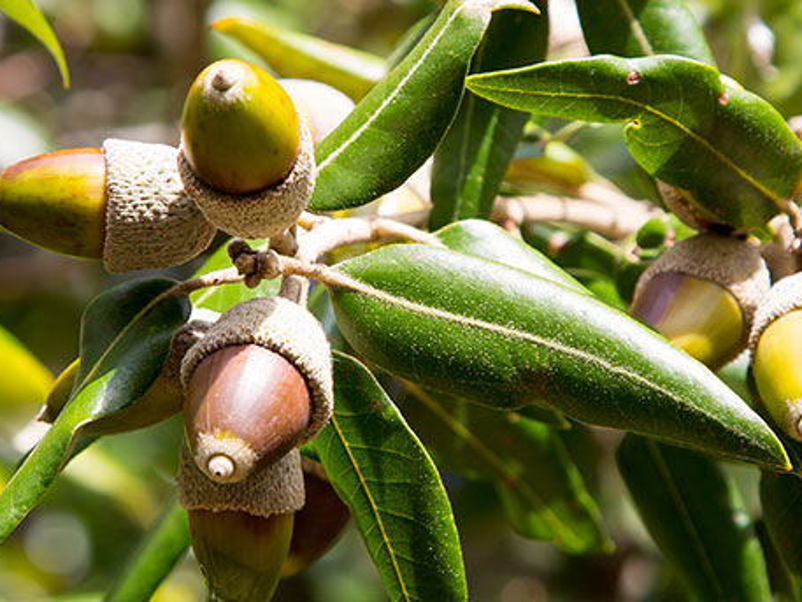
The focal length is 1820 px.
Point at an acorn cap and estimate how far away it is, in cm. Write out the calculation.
Position in the image: (260, 202)
Edge pixels: (199, 209), (313, 183)
Span in the image = √((313 − 199)² + (209 − 183)²) = 117 px
Physical span ≈ 1.2 cm
Depth = focal length × physical span / span in the image = 1820 × 1.2 / 117 = 18.7 cm
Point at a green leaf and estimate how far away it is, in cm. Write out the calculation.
Position in the image: (536, 350)
Edge pixels: (325, 283), (785, 455)
Span in the image = √((785 − 325)² + (455 − 283)²) = 491 px
Physical span ≈ 5.3 cm
Depth = focal length × physical span / span in the image = 1820 × 5.3 / 491 = 19.6 cm
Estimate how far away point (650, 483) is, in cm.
26.7
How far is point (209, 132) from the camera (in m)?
0.186
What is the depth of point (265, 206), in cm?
19.3
